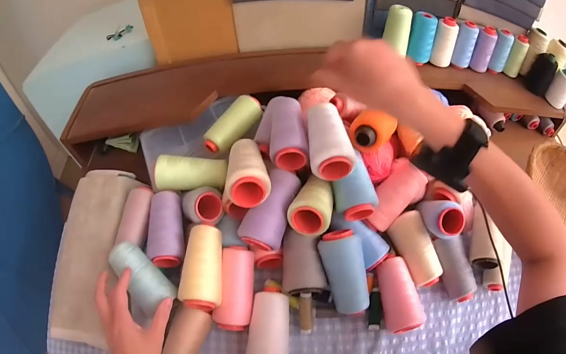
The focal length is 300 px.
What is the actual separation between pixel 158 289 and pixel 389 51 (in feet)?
1.214

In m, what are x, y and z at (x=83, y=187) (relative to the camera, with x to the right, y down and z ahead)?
(-0.350, 0.014, 0.434)

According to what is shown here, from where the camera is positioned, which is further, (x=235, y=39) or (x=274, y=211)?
(x=235, y=39)

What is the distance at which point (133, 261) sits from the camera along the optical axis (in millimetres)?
339

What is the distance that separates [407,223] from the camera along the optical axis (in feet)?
1.287

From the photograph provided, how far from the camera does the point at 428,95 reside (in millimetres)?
238

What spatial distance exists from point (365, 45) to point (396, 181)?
0.192m

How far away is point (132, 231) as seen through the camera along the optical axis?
0.393 m

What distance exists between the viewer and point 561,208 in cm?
43.4

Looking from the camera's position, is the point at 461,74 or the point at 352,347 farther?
the point at 461,74

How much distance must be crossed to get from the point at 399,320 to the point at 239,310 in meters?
0.212

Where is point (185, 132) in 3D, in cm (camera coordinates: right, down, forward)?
(-18.1, -8.3, 53.0)

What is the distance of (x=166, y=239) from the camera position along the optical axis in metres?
0.376

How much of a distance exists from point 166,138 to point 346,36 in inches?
16.54

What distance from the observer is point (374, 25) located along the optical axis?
0.539 metres

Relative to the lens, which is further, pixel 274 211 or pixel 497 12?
pixel 497 12

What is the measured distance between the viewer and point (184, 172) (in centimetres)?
41.2

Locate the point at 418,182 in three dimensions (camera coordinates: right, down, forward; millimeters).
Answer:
(188, 6, 384)

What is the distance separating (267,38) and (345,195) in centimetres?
40.6

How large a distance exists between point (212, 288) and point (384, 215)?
0.248 metres

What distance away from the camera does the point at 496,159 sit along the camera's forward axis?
20.9 centimetres
